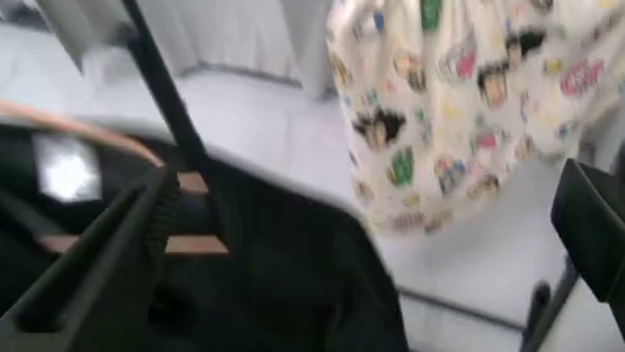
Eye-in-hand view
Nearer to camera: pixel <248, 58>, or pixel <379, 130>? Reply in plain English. Pixel <379, 130> is nearer the lens.
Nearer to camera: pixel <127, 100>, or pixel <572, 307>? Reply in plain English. Pixel <572, 307> is nearer the lens.
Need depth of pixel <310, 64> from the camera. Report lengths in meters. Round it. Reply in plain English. It's roughly 1.7m from the lens.
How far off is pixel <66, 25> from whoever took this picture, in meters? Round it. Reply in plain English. Depth: 1.9m.
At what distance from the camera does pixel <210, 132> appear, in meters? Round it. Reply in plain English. Maybe 1.7m.
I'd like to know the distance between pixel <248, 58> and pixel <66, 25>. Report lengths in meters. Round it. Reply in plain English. Close to 0.7m.
